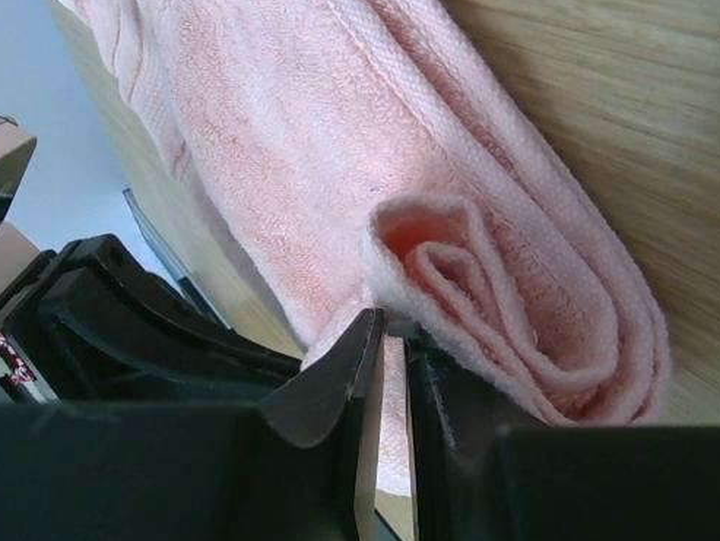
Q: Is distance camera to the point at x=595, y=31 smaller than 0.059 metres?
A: No.
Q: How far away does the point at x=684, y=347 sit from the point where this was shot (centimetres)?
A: About 10 centimetres.
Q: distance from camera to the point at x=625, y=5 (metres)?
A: About 0.08 metres.
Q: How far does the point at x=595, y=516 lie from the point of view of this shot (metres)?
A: About 0.03 metres.
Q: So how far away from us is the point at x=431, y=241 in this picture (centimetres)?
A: About 11 centimetres.
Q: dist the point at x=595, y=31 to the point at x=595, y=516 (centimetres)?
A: About 8 centimetres.
